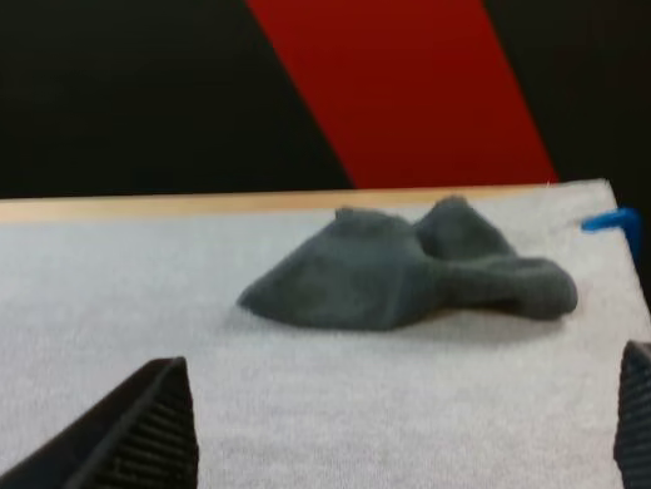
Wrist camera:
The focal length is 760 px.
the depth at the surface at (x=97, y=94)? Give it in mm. 1076
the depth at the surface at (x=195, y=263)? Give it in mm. 752
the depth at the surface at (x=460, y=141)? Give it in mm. 1007
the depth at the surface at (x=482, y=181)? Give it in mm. 1039
